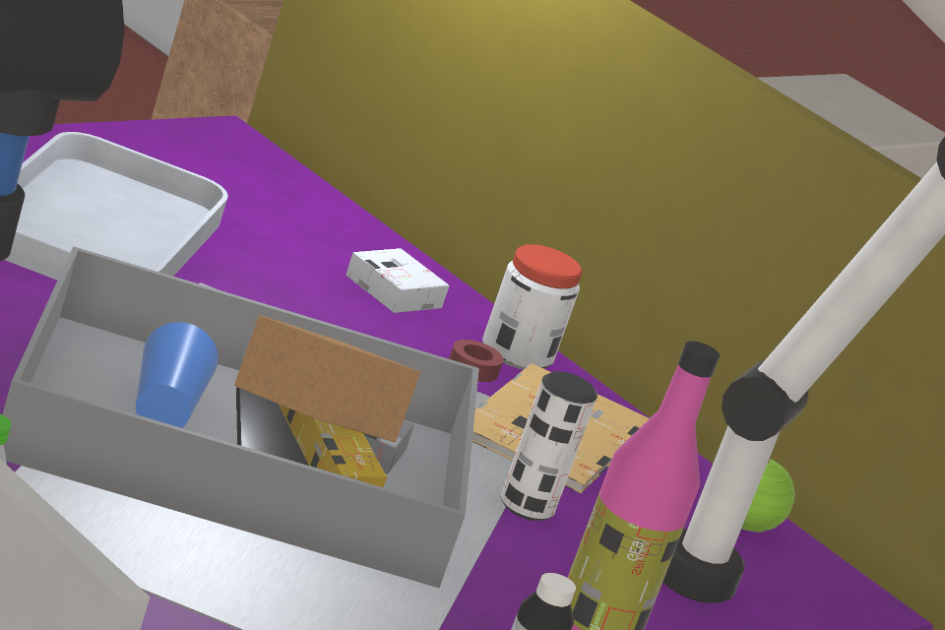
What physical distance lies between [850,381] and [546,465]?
35.6 cm

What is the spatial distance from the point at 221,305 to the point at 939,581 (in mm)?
734

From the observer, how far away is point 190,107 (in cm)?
386.5

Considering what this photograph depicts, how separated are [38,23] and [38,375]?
0.574 meters

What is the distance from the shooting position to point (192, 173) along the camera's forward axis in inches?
117.42

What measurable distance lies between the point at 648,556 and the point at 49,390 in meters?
0.522

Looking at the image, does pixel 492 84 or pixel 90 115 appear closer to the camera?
pixel 492 84

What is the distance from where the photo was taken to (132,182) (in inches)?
117.68

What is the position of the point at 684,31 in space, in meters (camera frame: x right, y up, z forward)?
(0.496, 0.664, 6.521)

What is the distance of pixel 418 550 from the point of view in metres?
2.397

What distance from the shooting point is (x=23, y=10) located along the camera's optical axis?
202.1 cm

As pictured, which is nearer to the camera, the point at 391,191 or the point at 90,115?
the point at 391,191

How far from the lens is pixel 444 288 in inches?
115.54

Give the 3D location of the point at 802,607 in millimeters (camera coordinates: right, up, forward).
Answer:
(306, -272, 2590)

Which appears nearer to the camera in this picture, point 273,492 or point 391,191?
point 273,492

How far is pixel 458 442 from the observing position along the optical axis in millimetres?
2577

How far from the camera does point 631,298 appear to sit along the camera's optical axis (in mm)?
2910

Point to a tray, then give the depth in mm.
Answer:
[110,207], 2914 mm
